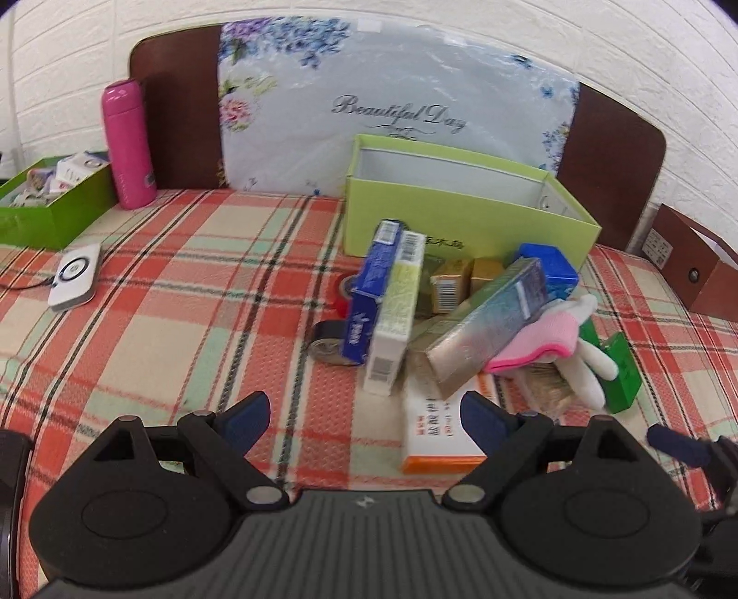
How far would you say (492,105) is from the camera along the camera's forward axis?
0.360 metres

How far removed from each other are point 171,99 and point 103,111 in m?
0.103

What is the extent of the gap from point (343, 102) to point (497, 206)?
236 millimetres

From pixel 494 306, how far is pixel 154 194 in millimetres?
488

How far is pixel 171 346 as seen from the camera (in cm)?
24.2

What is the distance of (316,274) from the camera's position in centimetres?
32.1

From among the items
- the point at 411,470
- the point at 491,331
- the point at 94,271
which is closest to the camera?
the point at 411,470

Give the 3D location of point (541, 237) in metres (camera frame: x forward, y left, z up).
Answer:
(0.313, -0.182, 0.076)

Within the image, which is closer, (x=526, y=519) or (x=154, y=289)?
(x=526, y=519)

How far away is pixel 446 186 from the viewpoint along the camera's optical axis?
0.436 metres

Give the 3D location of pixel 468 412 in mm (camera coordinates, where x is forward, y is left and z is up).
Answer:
(126, -41, -39)

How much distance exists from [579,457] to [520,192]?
17.75 inches

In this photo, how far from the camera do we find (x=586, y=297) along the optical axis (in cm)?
26.0

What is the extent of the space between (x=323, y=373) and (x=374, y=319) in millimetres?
73

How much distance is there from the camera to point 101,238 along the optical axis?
332 mm

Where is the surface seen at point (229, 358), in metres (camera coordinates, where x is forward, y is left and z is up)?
(0.244, 0.102, -0.035)

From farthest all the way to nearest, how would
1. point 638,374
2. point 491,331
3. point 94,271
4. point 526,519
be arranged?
point 94,271
point 638,374
point 491,331
point 526,519

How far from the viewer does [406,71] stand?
0.341 m

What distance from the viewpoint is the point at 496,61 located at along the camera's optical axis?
1.047 ft

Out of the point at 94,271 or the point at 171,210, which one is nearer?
the point at 94,271

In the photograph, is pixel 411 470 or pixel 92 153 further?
pixel 92 153

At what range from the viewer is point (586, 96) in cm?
32.7

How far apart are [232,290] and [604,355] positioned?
0.306 meters
